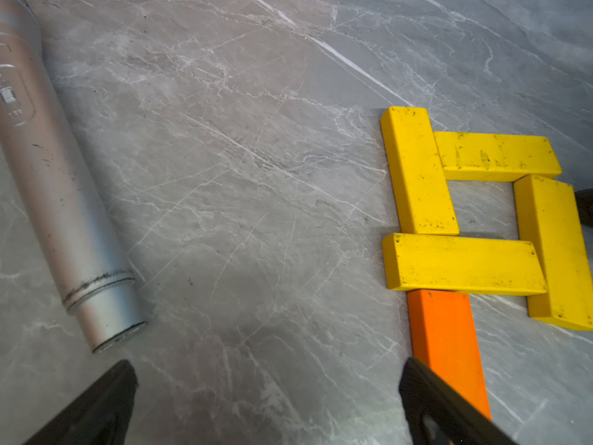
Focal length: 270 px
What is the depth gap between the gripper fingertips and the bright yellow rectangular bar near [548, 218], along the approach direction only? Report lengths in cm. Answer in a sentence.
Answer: Only counting the approach direction, the bright yellow rectangular bar near [548, 218] is forward of the fingertip plane by 9.6 cm.
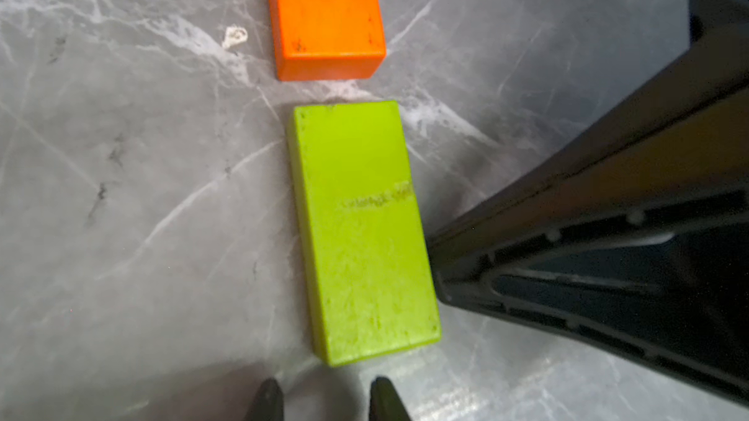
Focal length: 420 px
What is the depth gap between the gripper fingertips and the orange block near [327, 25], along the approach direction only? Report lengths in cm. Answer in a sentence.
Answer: Only counting the approach direction, the orange block near [327, 25] is forward of the fingertip plane by 5.2 cm.
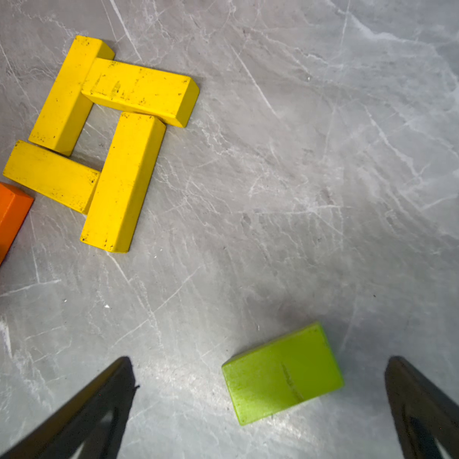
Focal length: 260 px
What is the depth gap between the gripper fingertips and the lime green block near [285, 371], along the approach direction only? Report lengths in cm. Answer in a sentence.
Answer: Only counting the approach direction, the lime green block near [285, 371] is forward of the fingertip plane by 2.4 cm.
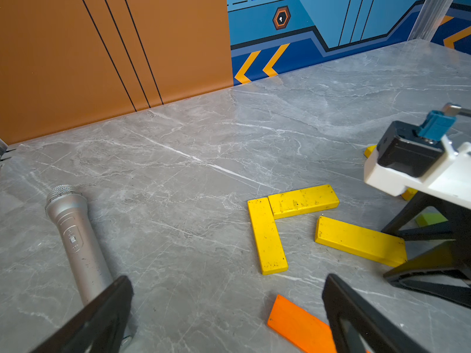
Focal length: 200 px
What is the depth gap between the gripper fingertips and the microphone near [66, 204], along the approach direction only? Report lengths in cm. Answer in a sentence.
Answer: Only counting the approach direction, the microphone near [66, 204] is forward of the fingertip plane by 16.6 cm.
